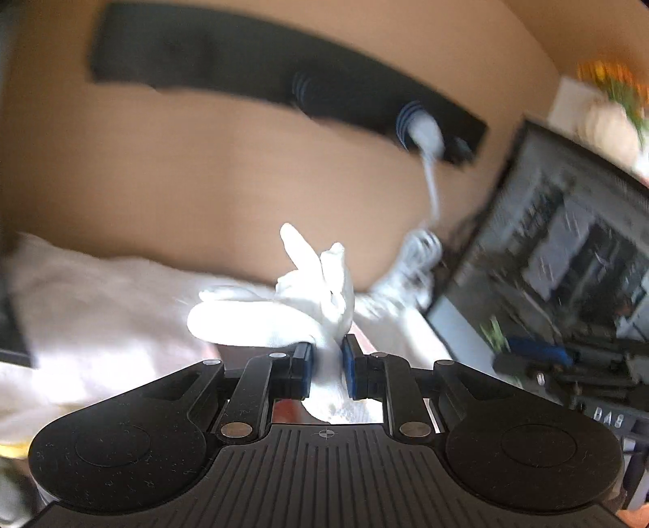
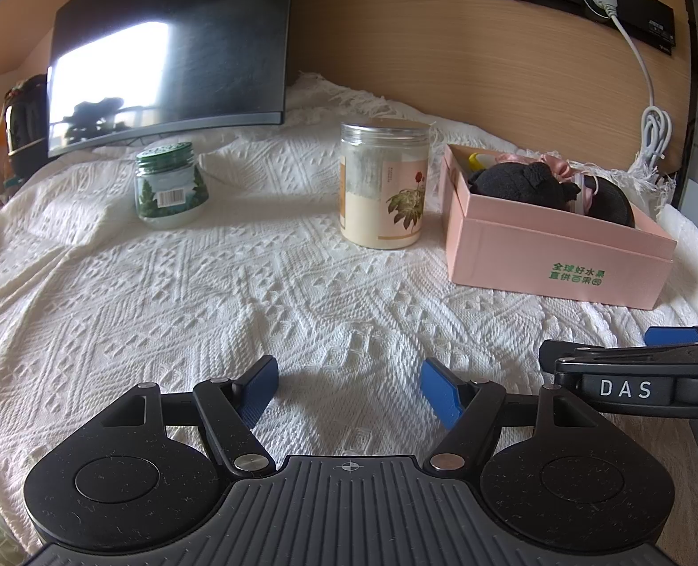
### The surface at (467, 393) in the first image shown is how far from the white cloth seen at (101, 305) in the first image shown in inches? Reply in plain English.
12.7 in

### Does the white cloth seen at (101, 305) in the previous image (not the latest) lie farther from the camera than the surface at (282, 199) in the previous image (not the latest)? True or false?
False.

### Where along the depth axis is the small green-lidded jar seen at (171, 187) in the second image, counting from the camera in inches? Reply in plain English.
That's 11.1 in.

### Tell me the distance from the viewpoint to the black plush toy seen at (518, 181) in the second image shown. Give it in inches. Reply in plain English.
The depth is 7.6 in.

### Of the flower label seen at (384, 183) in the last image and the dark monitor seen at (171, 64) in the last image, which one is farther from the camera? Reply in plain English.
The dark monitor sits farther back.

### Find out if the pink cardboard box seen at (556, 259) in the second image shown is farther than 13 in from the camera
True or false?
False.

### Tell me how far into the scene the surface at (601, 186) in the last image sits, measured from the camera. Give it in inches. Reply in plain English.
Its depth is about 10.5 in.

